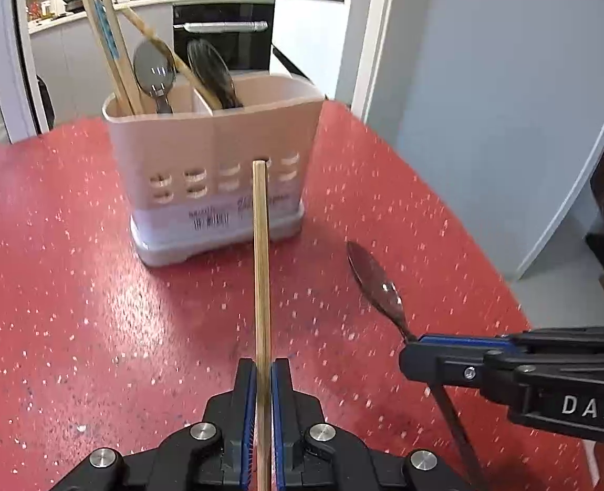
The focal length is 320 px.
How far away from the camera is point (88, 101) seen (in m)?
1.572

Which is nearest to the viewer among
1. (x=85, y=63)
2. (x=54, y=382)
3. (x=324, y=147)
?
(x=54, y=382)

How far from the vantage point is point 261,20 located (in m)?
1.533

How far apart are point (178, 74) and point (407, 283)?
0.261 metres

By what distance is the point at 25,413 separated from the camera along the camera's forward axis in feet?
0.454

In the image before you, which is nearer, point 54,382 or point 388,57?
point 54,382

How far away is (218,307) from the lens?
23.4 cm

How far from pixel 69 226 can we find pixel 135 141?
175 millimetres

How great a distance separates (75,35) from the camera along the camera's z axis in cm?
124.6

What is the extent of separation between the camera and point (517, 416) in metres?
0.075

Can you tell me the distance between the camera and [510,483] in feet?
0.511

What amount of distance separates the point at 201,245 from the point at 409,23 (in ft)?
1.586

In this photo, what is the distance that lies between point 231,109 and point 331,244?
150 mm

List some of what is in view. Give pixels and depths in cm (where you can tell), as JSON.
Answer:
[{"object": "wooden chopstick", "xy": [261, 262]}, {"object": "white wall", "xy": [498, 83], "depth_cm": 51.8}, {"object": "round red speckled table", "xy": [25, 294], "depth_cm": 20.6}, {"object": "beige utensil holder", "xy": [219, 178], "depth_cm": 22.3}]

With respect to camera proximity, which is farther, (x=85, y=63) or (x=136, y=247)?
(x=85, y=63)

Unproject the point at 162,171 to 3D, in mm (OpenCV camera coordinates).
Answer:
(-91, -51, 198)

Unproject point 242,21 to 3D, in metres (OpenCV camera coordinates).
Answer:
(-0.290, -1.291, 1.511)

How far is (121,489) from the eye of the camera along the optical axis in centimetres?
5.0
